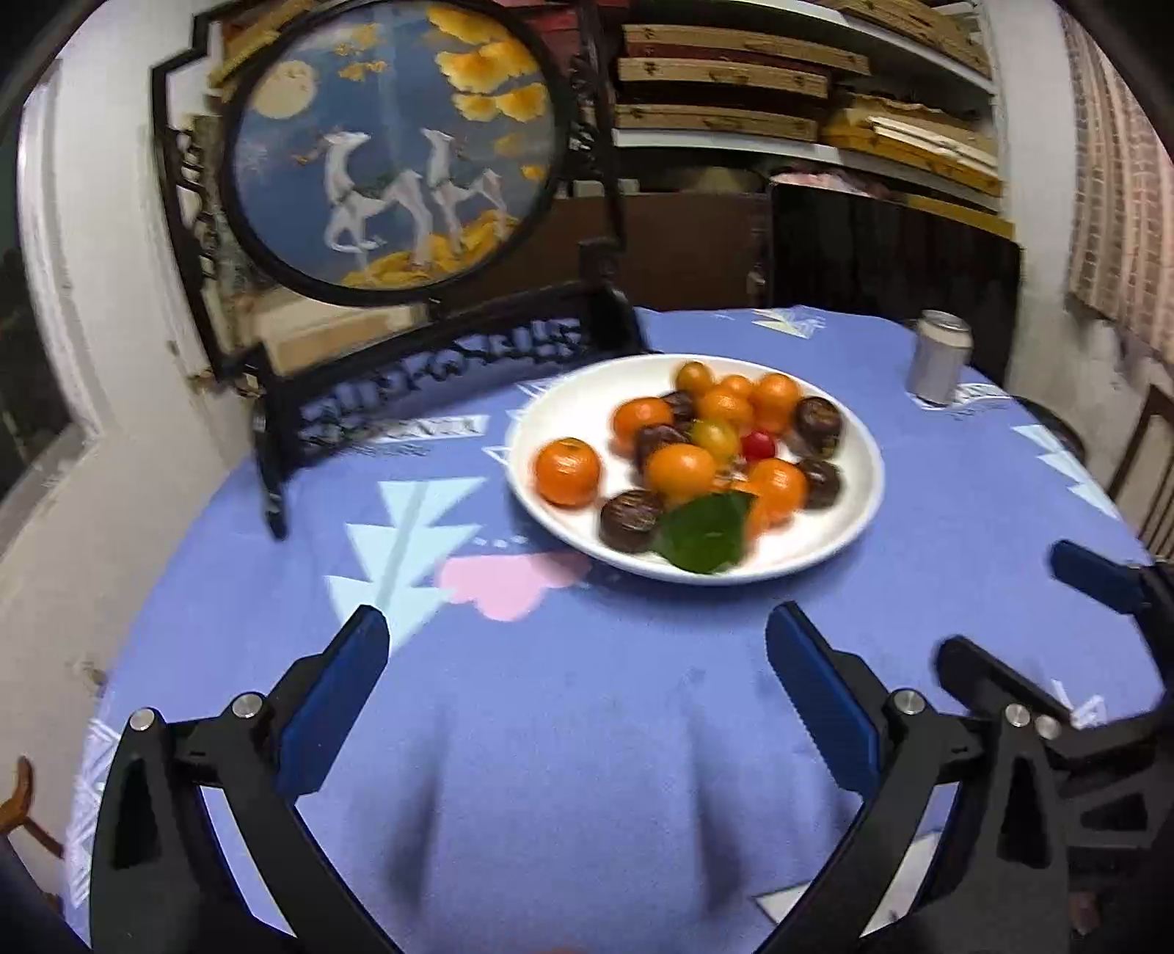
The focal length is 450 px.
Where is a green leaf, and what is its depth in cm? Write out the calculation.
Pixel: (698, 538)
Opposite edges: (660, 520), (743, 537)
Apparent span = sqrt((743 - 660)^2 + (537 - 520)^2) = 85 px
Physical span: about 4.0 cm
Depth = focal length * physical span / apparent span = 450 * 4.0 / 85 = 21.2 cm
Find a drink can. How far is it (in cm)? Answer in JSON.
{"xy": [943, 336], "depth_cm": 32.4}
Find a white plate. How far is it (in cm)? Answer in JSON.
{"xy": [577, 409], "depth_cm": 35.8}
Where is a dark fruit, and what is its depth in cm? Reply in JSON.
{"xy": [629, 518], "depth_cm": 24.1}
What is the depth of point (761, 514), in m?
0.233
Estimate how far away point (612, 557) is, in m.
0.212
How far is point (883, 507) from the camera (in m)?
0.267
